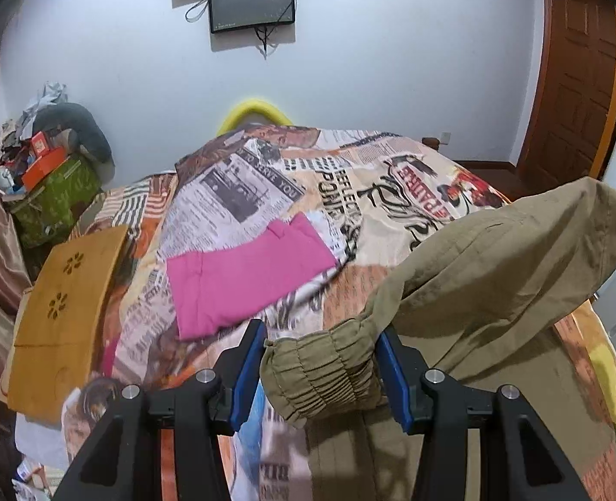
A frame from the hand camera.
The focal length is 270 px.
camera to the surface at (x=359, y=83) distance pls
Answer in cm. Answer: 123.4
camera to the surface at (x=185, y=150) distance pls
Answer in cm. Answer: 129.1
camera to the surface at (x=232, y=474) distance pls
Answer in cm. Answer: 19.9
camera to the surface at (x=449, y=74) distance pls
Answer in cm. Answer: 122.4
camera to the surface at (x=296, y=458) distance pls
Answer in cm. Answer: 18.7
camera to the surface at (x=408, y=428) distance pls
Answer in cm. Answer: 6.1
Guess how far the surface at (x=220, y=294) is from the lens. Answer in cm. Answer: 36.7
